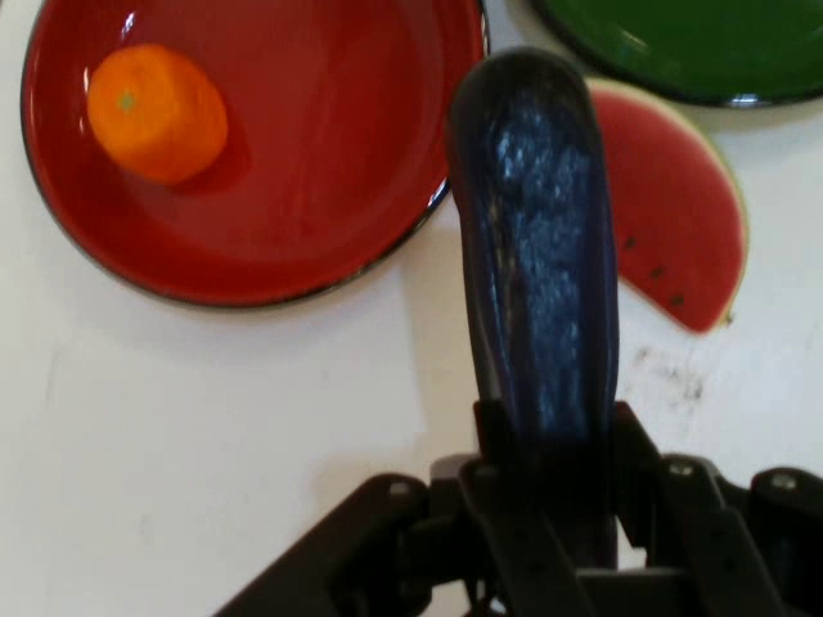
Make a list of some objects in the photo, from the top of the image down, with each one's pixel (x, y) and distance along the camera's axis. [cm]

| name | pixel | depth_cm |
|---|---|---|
| green plate | [737, 53] | 38.0 |
| red plate | [334, 156] | 41.3 |
| watermelon slice | [680, 219] | 34.4 |

